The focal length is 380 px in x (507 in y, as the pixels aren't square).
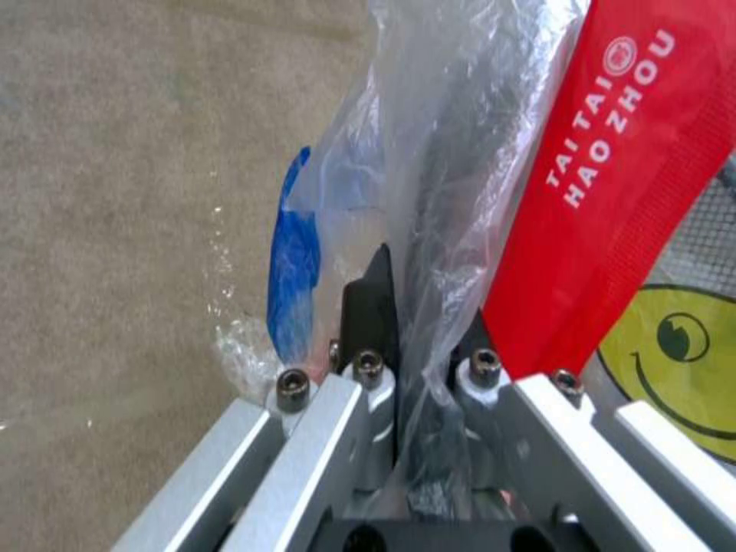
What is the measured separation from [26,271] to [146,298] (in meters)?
0.13

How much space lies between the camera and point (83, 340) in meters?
0.45

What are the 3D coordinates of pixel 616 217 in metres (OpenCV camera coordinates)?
(0.088, -0.015, 0.130)

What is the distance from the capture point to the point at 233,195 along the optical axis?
616 millimetres

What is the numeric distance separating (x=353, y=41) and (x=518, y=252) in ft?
2.94

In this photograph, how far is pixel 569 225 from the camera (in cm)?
14.1

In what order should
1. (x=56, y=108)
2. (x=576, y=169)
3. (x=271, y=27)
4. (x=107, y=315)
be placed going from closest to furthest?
(x=576, y=169) < (x=107, y=315) < (x=56, y=108) < (x=271, y=27)

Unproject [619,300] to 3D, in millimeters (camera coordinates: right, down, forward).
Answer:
(94, 7, 138)

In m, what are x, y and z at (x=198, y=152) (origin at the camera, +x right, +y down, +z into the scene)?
(-0.281, -0.154, 0.624)

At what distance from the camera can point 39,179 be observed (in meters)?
0.51

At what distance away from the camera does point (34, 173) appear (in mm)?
507

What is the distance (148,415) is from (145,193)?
10.07 inches

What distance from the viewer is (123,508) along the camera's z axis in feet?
1.30

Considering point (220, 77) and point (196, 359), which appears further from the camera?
point (220, 77)

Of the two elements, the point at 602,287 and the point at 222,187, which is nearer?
the point at 602,287

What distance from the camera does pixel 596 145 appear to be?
0.431ft

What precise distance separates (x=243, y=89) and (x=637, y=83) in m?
0.72

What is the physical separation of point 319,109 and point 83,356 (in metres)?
0.53

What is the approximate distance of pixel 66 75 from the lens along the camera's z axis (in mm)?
590

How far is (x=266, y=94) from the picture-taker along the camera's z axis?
2.433ft

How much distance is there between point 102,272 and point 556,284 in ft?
1.78

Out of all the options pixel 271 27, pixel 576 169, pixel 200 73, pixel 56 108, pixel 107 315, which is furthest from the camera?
pixel 271 27

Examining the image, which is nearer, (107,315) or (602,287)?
(602,287)
